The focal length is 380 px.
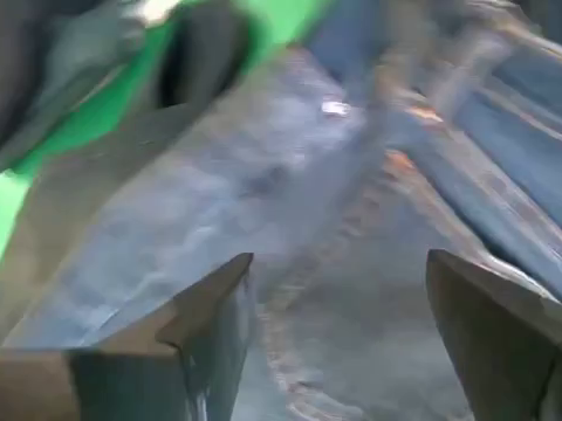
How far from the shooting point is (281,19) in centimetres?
33.8

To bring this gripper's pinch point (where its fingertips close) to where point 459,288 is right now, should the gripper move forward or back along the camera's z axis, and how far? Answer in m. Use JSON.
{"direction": "back", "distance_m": 0.024}

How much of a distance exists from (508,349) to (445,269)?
25mm

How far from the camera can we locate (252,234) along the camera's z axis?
0.814 feet

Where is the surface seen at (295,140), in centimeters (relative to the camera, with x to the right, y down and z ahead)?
(0.9, -4.3, 23.5)

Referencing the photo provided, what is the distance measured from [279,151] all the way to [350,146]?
0.144ft

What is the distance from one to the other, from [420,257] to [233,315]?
156 millimetres

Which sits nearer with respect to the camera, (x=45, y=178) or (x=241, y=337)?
(x=241, y=337)

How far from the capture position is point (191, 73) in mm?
350

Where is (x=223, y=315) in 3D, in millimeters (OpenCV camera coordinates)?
(-11, 21, 76)

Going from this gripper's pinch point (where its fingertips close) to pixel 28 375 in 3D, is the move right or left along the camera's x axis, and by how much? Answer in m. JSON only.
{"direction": "left", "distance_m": 0.041}

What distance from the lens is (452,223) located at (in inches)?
8.16

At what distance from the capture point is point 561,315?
0.209 feet

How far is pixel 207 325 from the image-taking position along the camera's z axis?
0.068m

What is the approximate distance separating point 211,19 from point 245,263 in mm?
317

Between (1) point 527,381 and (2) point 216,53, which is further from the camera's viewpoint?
(2) point 216,53

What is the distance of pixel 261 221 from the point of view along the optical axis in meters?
0.246

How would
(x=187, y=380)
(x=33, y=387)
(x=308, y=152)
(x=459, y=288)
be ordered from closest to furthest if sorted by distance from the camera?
(x=33, y=387) < (x=187, y=380) < (x=459, y=288) < (x=308, y=152)

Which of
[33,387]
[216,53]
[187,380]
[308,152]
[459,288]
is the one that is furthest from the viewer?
[216,53]

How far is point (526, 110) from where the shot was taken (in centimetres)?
21.0

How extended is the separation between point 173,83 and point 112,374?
0.348 meters

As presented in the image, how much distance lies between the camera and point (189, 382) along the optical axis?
6.1 centimetres

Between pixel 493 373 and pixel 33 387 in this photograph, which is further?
pixel 493 373

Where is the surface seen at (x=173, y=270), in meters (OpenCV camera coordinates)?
(-0.070, 0.040, 0.255)

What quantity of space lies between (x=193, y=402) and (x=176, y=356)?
0.012 meters

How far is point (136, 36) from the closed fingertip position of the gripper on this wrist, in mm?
377

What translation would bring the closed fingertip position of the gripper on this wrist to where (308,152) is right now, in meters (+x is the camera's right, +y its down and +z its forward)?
(0.000, -0.055, 0.126)
